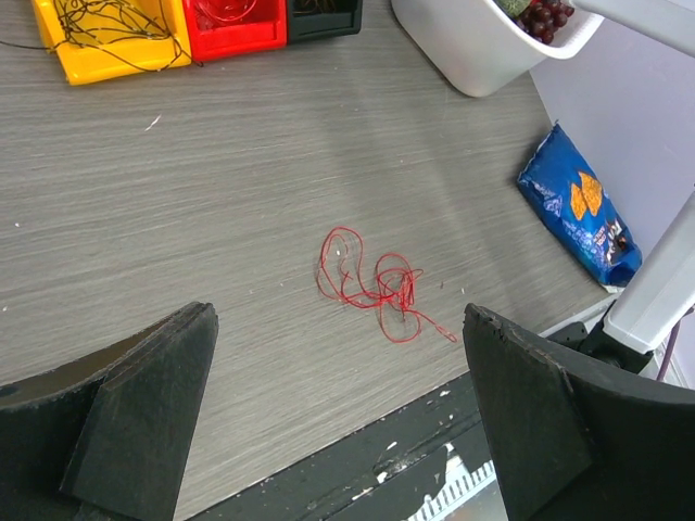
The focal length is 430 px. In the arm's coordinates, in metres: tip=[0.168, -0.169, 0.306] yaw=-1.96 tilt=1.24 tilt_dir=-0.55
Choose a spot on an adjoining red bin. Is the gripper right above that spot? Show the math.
Adjoining red bin: at (225, 27)
Spot straight below the gripper: (204, 371)
Offset right in the image ≈ -0.026 m (measured parallel to the ground, though from here the point appears right of the landing spot)
Offset up in the image ≈ 0.354 m
Image right, in the arm's axes = (cos(yaw), sin(yaw)) = (cos(-1.96), sin(-1.96)) = (-0.379, -0.925)
Image up, in the arm's axes = (-sin(yaw), cos(yaw)) = (0.925, -0.379)
Move = offset right × image right + offset up × image up = -0.026 × (-0.379, -0.925) + 0.354 × (0.925, -0.379) = (0.337, -0.110) m
New position = tip + move = (0.168, -0.169) + (0.337, -0.110) = (0.505, -0.279) m
Length of the move = √(0.337² + (-0.110)²) = 0.354 m
Lined up (within 0.02 m)? 0.354 ≥ 0.02, so no
